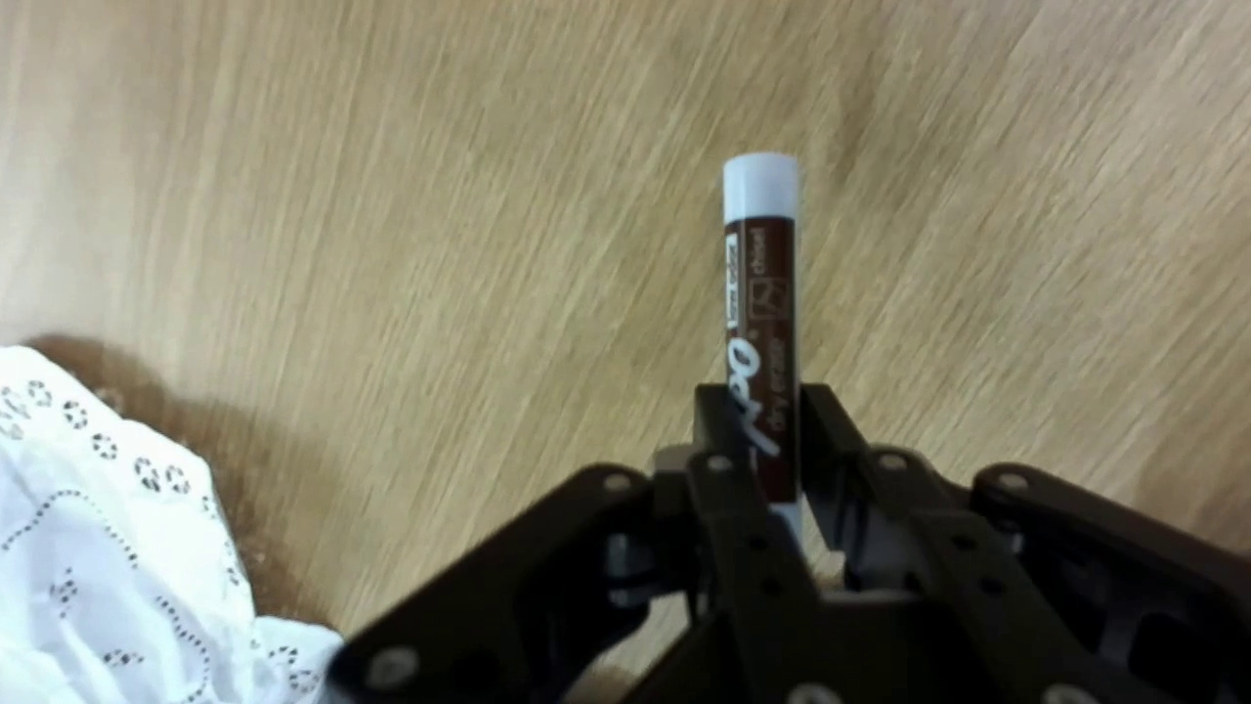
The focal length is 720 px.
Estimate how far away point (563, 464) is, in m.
0.221
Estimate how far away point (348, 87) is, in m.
0.206
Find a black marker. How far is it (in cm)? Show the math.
Location: (760, 293)
Opposite edges: (727, 345), (795, 345)
Span in pixels = 795 - 727 = 68 px
Real span ≈ 1.4 cm
Depth = focal length × real span / span in pixels = 720 × 1.4 / 68 = 14.8 cm
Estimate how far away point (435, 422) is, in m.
0.229
